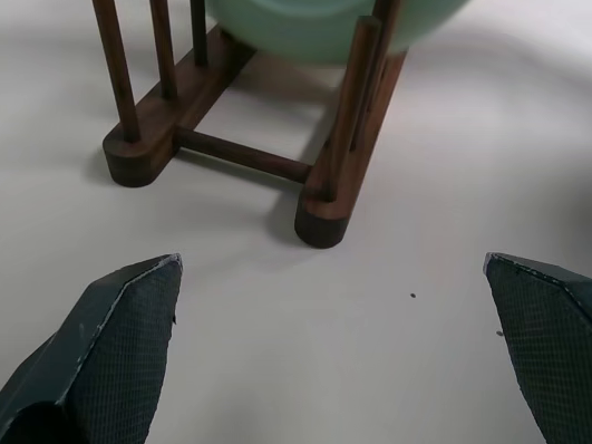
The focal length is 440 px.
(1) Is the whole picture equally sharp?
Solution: No, the green item at the top looks blurry, while the textured pads at the bottom corners look sharper.
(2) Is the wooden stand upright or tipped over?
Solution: The wooden stand is upright.
(3) Depth reading at the point at (494,132) in mm? Leave out the unit.
Solution: 270
(4) delta depth the rack at (239,157) vs the point at (241,424) in mm? Leave out the unit.
Solution: 77
(5) Could you tell me how far apart the rack at (239,157) and the point at (372,337) really are in mm? Leave out the unit.
Solution: 104
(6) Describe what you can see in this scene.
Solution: A dark brown wooden stand with upright pegs sits on a pale, plain surface, with a rounded, light green item at the top of the view. Two dark, textured gripper fingers reach in from the lower left and lower right corners. A few small dark specks are on the surface.
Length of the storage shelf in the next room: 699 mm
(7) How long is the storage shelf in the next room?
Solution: The storage shelf in the next room is 699 mm long.
